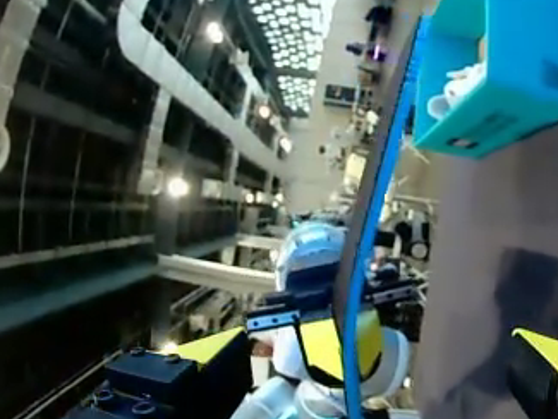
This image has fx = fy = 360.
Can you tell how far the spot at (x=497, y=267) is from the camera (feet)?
Approx. 1.7 feet
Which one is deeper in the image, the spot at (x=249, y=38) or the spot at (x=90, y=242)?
The spot at (x=249, y=38)
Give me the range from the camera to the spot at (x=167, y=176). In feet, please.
Approx. 21.5 feet
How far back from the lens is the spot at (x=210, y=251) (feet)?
Approx. 23.8 feet
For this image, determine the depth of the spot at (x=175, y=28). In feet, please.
Approx. 17.9 feet
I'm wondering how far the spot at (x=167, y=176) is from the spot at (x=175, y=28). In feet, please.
Approx. 8.6 feet
